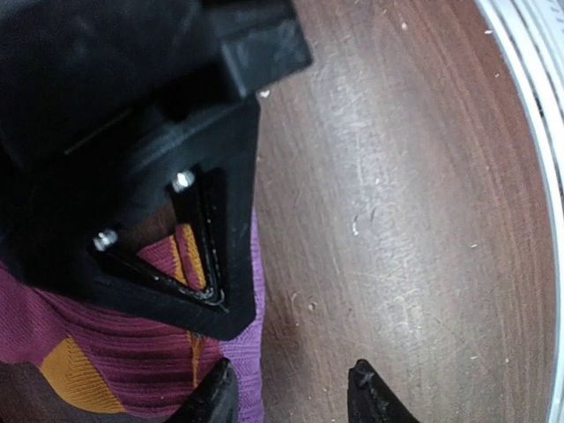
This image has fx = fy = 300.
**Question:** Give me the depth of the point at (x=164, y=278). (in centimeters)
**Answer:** Depth: 8.4 cm.

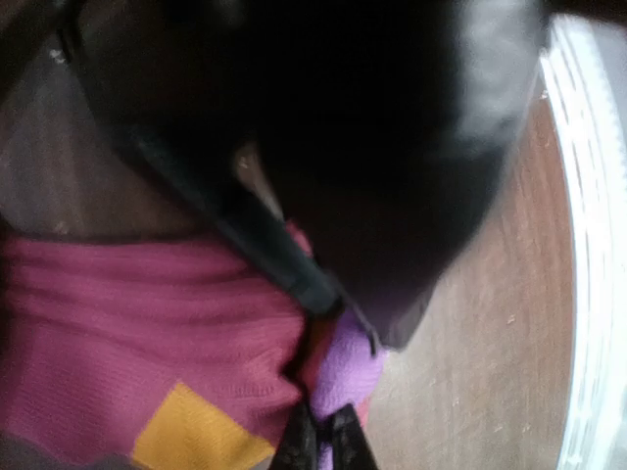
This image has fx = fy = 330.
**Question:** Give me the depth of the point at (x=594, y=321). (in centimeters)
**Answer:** Depth: 18.2 cm.

